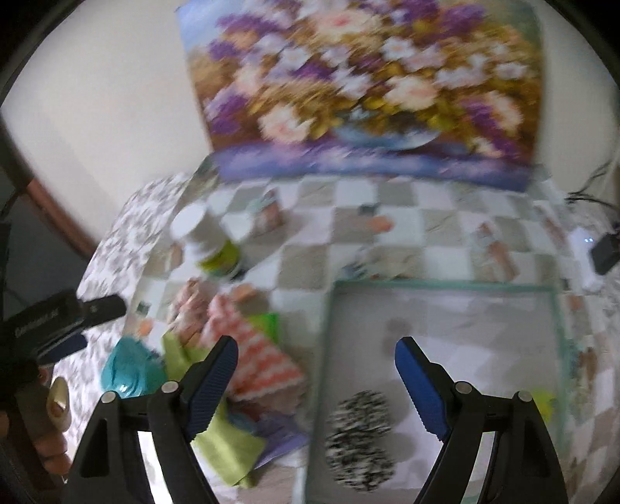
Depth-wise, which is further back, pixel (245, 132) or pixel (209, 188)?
pixel (209, 188)
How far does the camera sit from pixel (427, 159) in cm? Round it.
32 centimeters
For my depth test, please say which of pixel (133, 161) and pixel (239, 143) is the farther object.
pixel (133, 161)
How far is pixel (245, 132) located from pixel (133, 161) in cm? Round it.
43 centimeters
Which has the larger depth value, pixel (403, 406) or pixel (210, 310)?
pixel (210, 310)
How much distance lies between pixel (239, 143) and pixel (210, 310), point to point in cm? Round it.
29 centimeters
